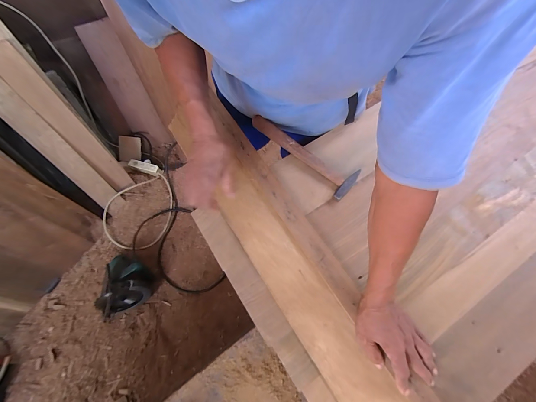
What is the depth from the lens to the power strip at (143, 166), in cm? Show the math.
Opposite edges: (128, 162), (159, 170)
Real size across the view ≈ 16.2 cm
Size in pixels = √((159 - 128)² + (170 - 162)²) = 32 px
Focal length ≈ 260 px
Distance = focal length × real size / size in pixels = 260 × 16.2 / 32 = 131.6 cm
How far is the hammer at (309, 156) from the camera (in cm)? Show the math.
Opposite edges: (252, 122), (358, 178)
Real size across the view ≈ 28.0 cm
Size in pixels = √((358 - 252)² + (178 - 122)²) = 120 px
Distance = focal length × real size / size in pixels = 260 × 28.0 / 120 = 60.7 cm
